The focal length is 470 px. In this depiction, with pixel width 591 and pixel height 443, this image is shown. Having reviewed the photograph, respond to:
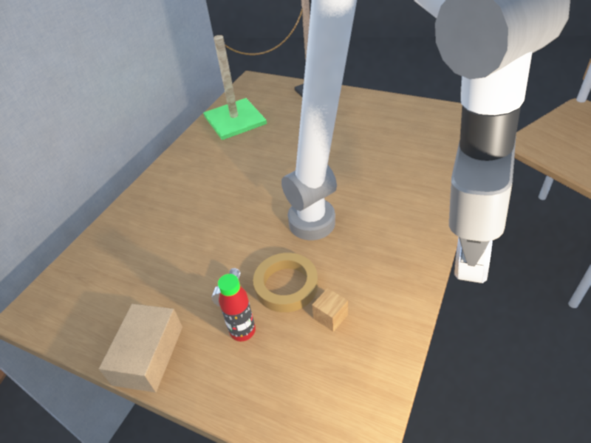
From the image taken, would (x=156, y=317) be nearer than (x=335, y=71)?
No

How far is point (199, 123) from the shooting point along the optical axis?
47.63 inches

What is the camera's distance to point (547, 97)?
246.9cm

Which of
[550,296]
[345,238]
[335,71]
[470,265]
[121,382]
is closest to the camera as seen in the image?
[470,265]

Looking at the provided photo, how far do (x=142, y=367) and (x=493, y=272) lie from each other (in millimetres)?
1401

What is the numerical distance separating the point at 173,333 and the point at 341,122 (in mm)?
672

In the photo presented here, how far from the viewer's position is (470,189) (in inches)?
16.56

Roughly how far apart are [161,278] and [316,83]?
0.46 m

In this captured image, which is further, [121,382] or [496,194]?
[121,382]

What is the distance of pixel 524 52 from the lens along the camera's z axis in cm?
36.4

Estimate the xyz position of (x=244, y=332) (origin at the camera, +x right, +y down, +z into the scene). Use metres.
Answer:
(-0.081, 0.175, 0.734)

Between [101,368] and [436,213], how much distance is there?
648 mm

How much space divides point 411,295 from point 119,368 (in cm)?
47.0

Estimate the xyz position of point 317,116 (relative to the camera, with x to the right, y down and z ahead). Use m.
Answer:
(0.031, -0.151, 0.673)

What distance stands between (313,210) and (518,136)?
986mm

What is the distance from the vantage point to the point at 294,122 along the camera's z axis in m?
1.18

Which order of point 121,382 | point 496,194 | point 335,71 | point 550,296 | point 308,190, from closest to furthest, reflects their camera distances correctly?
point 496,194 → point 335,71 → point 121,382 → point 308,190 → point 550,296

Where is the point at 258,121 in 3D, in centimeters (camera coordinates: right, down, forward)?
(-9.1, -25.0, 116.8)

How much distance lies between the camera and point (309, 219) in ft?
2.87

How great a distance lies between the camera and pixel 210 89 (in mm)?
1423

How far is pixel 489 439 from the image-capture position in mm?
1308

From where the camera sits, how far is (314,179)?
2.608 ft

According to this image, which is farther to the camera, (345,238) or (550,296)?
(550,296)
